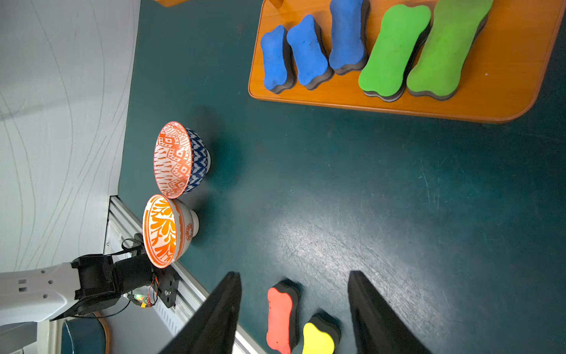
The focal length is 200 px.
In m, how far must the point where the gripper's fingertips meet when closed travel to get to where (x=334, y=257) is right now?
0.152

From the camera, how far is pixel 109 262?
381mm

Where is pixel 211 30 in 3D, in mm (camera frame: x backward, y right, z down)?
(-369, -141, -249)

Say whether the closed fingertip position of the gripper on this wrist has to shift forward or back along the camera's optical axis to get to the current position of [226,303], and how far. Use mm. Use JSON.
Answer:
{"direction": "back", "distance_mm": 17}

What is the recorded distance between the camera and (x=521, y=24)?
0.504 feet

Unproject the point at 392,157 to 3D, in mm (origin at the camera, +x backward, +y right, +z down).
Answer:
(-204, 109, -16)

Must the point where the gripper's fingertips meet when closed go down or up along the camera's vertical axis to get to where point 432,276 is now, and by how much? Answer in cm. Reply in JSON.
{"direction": "down", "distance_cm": 3.8}

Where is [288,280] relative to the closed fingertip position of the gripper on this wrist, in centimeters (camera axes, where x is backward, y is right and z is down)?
(-17.0, -0.3, 8.2)

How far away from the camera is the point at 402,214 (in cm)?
19.7

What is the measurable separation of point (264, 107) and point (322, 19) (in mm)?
125

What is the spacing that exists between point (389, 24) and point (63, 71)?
67.3cm

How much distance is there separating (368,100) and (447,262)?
162mm

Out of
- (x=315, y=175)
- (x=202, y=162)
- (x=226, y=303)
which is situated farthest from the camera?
(x=202, y=162)

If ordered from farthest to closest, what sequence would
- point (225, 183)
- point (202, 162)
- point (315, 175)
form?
point (225, 183), point (202, 162), point (315, 175)

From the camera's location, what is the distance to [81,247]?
0.579 metres

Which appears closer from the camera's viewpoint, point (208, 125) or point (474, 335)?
point (474, 335)

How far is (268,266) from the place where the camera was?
283mm

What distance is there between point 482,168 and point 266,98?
9.87 inches

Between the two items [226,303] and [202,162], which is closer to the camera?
[226,303]

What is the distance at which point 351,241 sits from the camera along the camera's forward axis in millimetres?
222

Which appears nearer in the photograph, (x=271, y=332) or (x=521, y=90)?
(x=521, y=90)

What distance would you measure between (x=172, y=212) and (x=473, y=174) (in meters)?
0.371

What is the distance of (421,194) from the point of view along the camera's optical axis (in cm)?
19.0

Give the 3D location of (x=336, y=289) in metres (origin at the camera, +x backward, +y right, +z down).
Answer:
(-0.230, 0.058, 0.125)

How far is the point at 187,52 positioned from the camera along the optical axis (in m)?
0.409

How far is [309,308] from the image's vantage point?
0.248 metres

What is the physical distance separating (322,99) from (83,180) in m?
0.674
